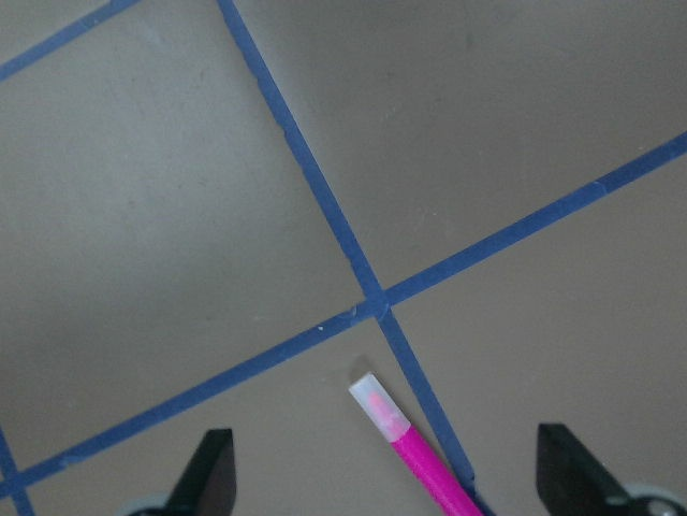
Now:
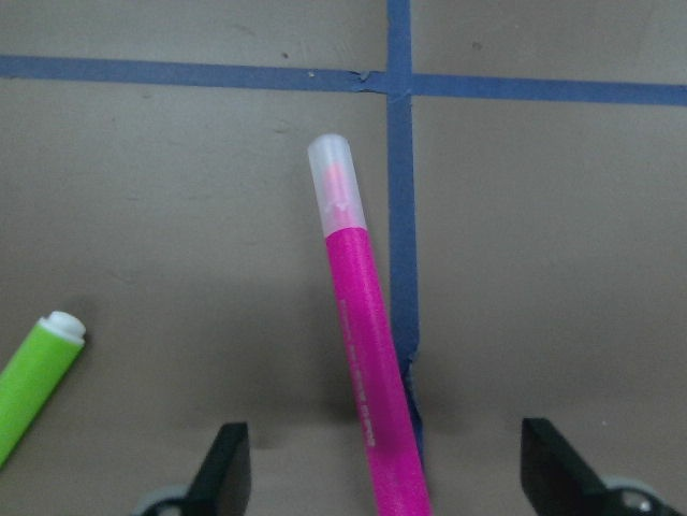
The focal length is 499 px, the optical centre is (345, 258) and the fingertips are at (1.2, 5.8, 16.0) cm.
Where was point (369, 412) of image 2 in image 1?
out of view
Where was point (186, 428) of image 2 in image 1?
out of view
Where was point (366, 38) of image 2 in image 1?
[340, 281]
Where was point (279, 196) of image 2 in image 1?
[347, 425]
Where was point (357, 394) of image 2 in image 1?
out of view
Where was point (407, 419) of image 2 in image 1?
out of view
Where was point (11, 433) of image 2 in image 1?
out of view
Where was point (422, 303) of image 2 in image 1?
[465, 447]
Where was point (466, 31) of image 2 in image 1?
[402, 239]
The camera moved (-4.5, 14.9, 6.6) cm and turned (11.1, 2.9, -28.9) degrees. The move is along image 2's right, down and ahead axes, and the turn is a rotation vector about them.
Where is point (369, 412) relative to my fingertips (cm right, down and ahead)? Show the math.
Same point in image 1: out of view, so can't triangulate
Depth by eye ≈ 15.6 cm
Right of the camera = (x - centre x) * depth / focal length = (369 - 345) * 15.6 / 499 = 0.8 cm
Down from the camera = (y - centre y) * depth / focal length = (412 - 258) * 15.6 / 499 = 4.8 cm
Offset = (right, down, depth) - fingertips = (0.8, 4.8, 15.6) - (1.2, 5.8, 16.0) = (-0.4, -1.0, -0.4) cm
Would the fingertips close on that exact spot? maybe
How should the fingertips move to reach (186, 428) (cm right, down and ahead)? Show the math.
Same point in image 1: out of view, so can't triangulate
Depth by eye ≈ 16.5 cm
Right of the camera = (x - centre x) * depth / focal length = (186 - 345) * 16.5 / 499 = -5.3 cm
Down from the camera = (y - centre y) * depth / focal length = (428 - 258) * 16.5 / 499 = 5.6 cm
Offset = (right, down, depth) - fingertips = (-5.3, 5.6, 16.5) - (1.2, 5.8, 16.0) = (-6.5, -0.2, 0.5) cm
Would the fingertips close on that exact spot? no
